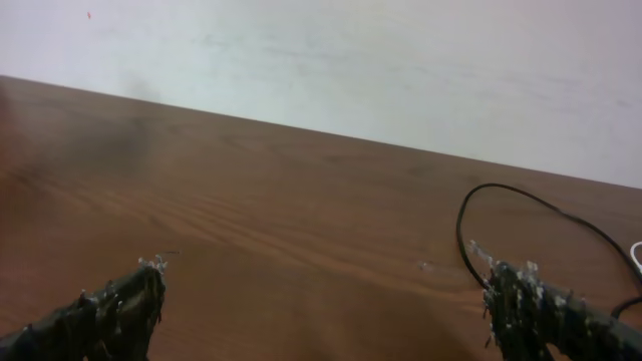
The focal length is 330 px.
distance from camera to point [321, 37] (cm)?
Roughly 56.2 cm.
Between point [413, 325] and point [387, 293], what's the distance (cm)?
Close to 3.8 cm.
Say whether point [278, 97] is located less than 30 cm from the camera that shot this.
No.
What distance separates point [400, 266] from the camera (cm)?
Somewhere near 34.4 cm.
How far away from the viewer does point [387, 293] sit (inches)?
Roughly 12.2 in from the viewpoint.
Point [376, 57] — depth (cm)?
I'd estimate 55.2 cm.
